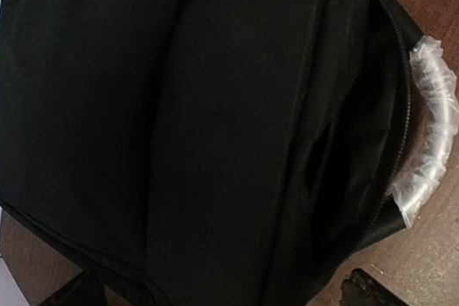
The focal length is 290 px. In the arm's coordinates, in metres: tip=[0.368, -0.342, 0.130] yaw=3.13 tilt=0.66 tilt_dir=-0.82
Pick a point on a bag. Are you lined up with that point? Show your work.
Bag: at (198, 101)
Spot straight below the gripper: (256, 261)
Offset right in the picture ≈ -0.034 m
Offset up in the picture ≈ 0.074 m
Picture right, in the arm's axes = (cos(yaw), sin(yaw)) = (cos(3.13), sin(3.13)) = (-1.000, 0.012)
Picture up, in the arm's axes = (-sin(yaw), cos(yaw)) = (-0.012, -1.000)
Move = offset right × picture right + offset up × picture up = -0.034 × (-1.000, 0.012) + 0.074 × (-0.012, -1.000) = (0.033, -0.074) m
Goal = tip + move = (0.368, -0.342) + (0.033, -0.074) = (0.401, -0.416) m
Length of the move = √(0.033² + (-0.074)²) = 0.081 m
Lined up (within 0.02 m)? 0.081 ≥ 0.02, so no
